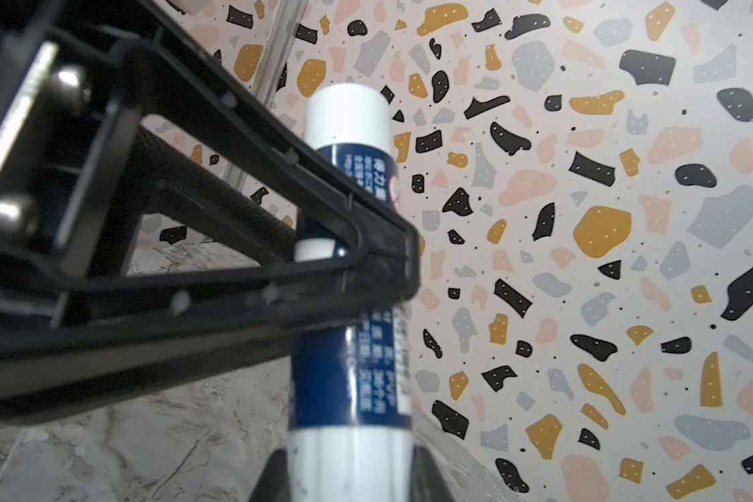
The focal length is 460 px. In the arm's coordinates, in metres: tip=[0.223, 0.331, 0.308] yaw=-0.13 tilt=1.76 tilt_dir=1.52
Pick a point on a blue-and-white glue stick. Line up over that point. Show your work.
Blue-and-white glue stick: pixel (348, 438)
Where the gripper would land: (344, 471)
Gap right in the image: about -0.006 m
Gap up in the image: about -0.010 m (measured parallel to the ground, though from here the point appears above the landing spot)
Image right, in the arm's axes = (cos(yaw), sin(yaw)) = (cos(-0.13), sin(-0.13)) = (0.992, -0.130)
Image up, in the arm's axes = (-sin(yaw), cos(yaw)) = (0.130, 0.992)
Move = gap right * image right + gap up * image up = -0.006 * (0.992, -0.130) + (-0.010) * (0.130, 0.992) = (-0.007, -0.009) m
Goal = tip + move = (0.223, 0.331) + (-0.007, -0.009) = (0.216, 0.322) m
Distance to move = sqrt((-0.007)^2 + (-0.009)^2) = 0.011 m
Already lined up (within 0.02 m)? 0.011 < 0.02, so yes
